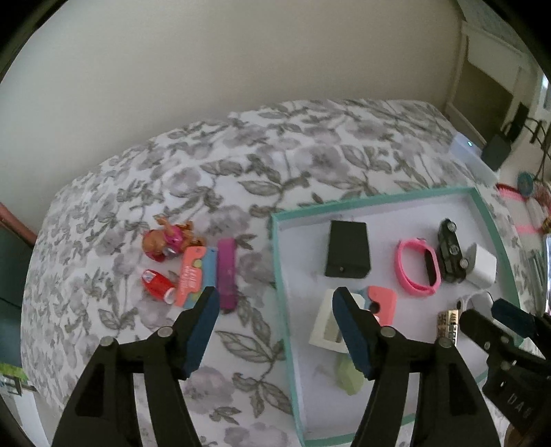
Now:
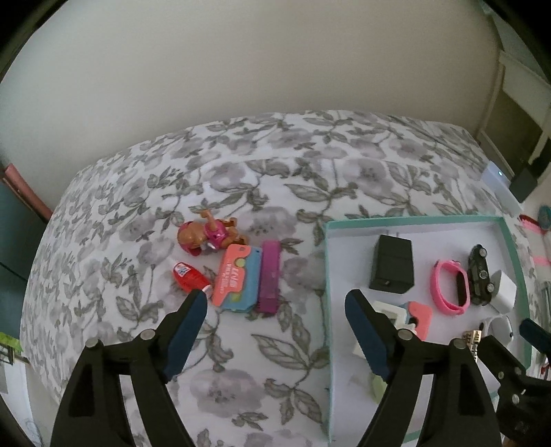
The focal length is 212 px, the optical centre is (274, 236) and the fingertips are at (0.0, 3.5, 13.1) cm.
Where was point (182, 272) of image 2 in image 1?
[148, 279]
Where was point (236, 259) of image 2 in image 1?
[193, 260]
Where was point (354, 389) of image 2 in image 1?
[321, 379]
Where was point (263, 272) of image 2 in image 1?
[220, 271]
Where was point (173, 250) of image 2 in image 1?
[141, 259]
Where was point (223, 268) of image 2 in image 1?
[183, 270]
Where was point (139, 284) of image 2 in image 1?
[116, 295]
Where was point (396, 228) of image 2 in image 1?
[351, 211]
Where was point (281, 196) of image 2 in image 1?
[235, 194]
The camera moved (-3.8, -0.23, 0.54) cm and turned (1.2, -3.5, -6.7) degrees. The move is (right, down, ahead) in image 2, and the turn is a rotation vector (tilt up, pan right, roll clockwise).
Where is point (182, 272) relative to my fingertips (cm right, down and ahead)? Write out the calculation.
Match in image 1: (148, 279)
Lens distortion: too large to triangulate
Depth: about 22.0 cm
Right of the camera: about -10.4 cm
Down from the camera: about 4.1 cm
Offset = (right, down, depth) - fingertips = (-10.4, 4.1, 22.0) - (0.0, 3.5, 13.1) = (-10.4, 0.6, 8.9) cm
Between the fingers? no
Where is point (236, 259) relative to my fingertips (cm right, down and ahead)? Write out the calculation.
Match in image 1: (193, 260)
Lens distortion: too large to triangulate
Depth: about 21.7 cm
Right of the camera = (x - centre x) * depth / focal length = (236 - 274) * 21.7 / 212 = -3.9 cm
Down from the camera = (y - centre y) * depth / focal length = (259 - 236) * 21.7 / 212 = 2.4 cm
Offset = (right, down, depth) - fingertips = (-3.9, 2.4, 21.7) - (0.0, 3.5, 13.1) = (-3.9, -1.1, 8.6) cm
Between the fingers? no
